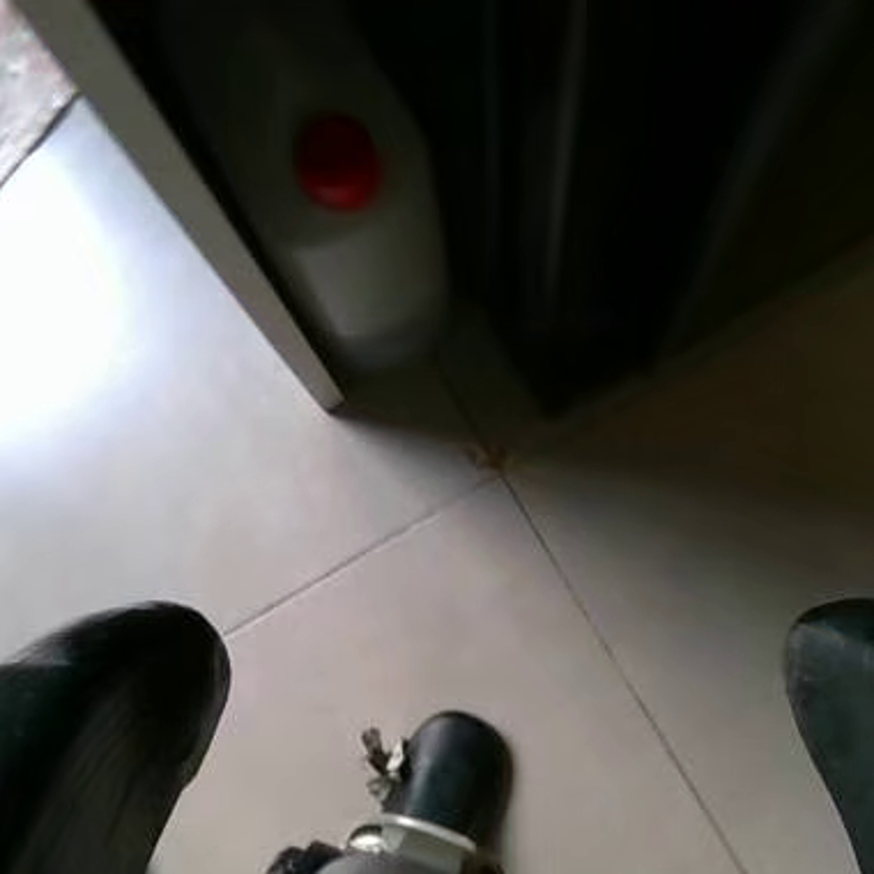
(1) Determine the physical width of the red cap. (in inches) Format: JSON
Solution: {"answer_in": 1.7}
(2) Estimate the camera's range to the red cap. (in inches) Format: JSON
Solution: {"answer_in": 18.0}
